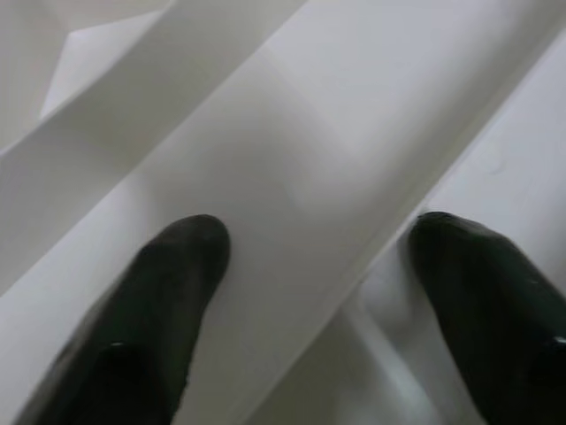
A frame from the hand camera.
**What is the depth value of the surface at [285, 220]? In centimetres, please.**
11.0 cm

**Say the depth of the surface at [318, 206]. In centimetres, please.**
11.0 cm

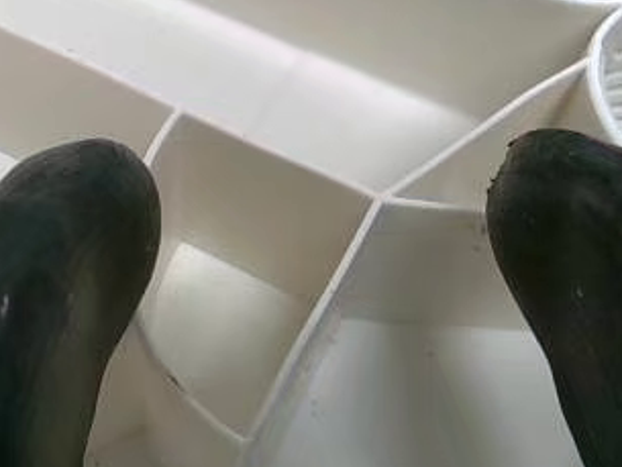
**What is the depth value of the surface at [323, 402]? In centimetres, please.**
12.2 cm

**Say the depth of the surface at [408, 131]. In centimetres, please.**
15.5 cm

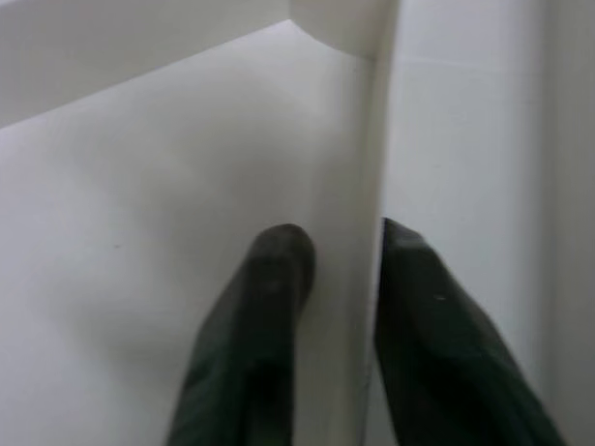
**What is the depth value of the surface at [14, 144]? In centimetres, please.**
13.1 cm

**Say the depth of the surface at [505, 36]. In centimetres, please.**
12.6 cm

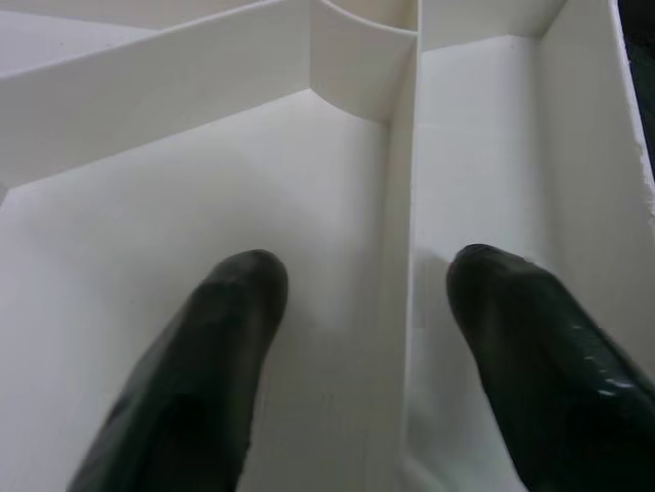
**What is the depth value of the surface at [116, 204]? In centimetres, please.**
12.3 cm

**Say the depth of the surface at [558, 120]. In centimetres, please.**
13.1 cm

